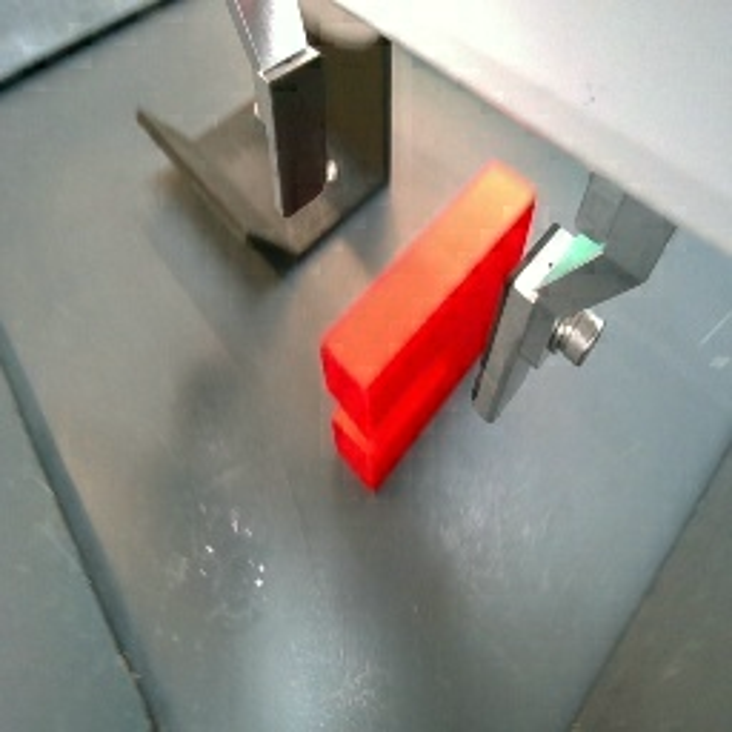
How far apart are the point at (201, 81) and the dark fixture at (338, 115) in real space, point to point (centimetres)?
approximately 14.2 cm

How far apart are the point at (461, 270) and the point at (70, 310) in real space, point to point (centimetres)?
approximately 22.4 cm

How far apart are the point at (607, 447) and the point at (227, 195) in real space, point to point (centimetres)?
approximately 21.9 cm

How far apart are the point at (684, 201) and the point at (713, 490) in real space, point to point (centimetres)?
approximately 16.7 cm

Identify whichever of the point at (201, 81) and the dark fixture at (338, 115) lies farther from the camera.
the point at (201, 81)

is the point at (70, 310) further away than 20 cm from cam
(yes/no)
yes

Estimate the camera's range to the point at (713, 490). Use centimetres.
approximately 18.2 cm

What depth does the camera see the point at (227, 195) at (centimetres)?
approximately 25.3 cm

